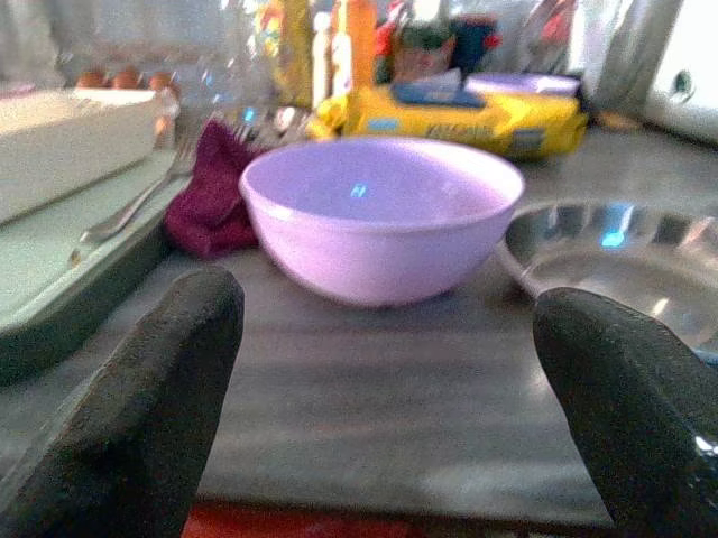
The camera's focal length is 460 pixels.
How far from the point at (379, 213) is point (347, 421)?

140 millimeters.

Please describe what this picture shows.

The picture shows a cluttered countertop with a light purple bowl in the centre, a shiny metal vessel to the right, a fork on a tray to the left, and assorted packages in the background, viewed between two dark gripper fingers.

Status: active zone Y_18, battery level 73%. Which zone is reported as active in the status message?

The active zone is Y_18.

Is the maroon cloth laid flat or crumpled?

Crumpled

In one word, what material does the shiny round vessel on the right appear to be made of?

Metal

